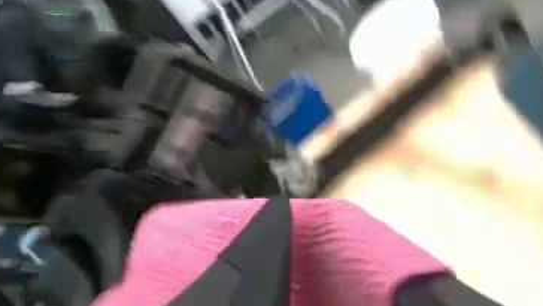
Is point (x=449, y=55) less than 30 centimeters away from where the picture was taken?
No
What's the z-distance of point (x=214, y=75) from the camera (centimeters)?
20.8
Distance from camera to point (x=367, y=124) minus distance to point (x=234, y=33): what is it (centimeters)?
-372.8
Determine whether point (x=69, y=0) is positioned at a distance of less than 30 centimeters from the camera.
No
